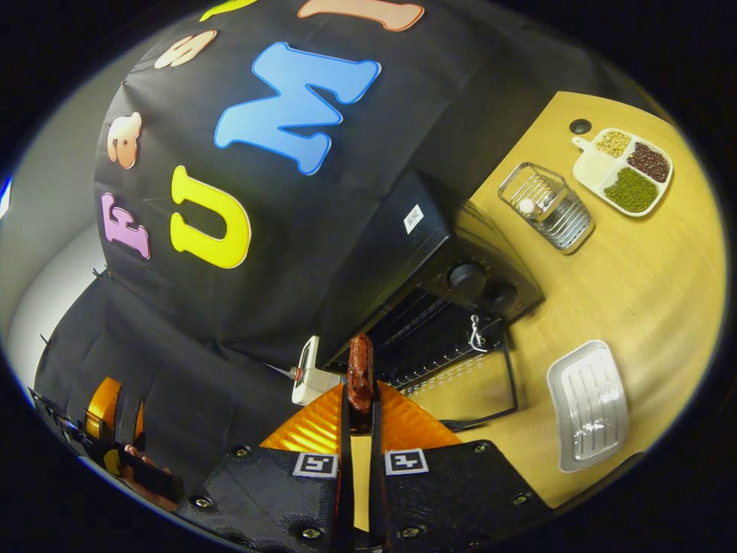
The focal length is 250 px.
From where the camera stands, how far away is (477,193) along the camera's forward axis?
47.2 centimetres

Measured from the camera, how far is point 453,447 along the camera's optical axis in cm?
6.2

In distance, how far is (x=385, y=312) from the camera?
0.282 m

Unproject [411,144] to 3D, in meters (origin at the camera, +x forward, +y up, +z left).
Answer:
(0.417, 0.293, -0.088)

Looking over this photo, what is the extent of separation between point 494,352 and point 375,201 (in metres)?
0.404

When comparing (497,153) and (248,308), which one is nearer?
(497,153)

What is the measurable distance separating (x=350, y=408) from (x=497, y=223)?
41.8cm

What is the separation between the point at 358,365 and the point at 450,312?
0.978ft

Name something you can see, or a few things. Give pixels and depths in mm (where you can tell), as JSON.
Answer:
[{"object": "yellow wooden table", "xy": [637, 285]}, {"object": "black electric oven", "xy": [435, 254], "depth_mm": 218}]

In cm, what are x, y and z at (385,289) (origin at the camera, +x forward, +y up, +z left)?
(27.4, -1.7, -1.9)

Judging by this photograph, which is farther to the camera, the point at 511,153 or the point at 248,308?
the point at 248,308

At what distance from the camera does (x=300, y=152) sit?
448 millimetres

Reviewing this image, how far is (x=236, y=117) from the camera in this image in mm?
385

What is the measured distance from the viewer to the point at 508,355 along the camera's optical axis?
25.2 cm

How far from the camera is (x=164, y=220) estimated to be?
0.564 m

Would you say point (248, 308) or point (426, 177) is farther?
point (248, 308)

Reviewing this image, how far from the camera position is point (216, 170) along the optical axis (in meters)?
0.476

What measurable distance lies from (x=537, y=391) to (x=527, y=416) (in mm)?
37
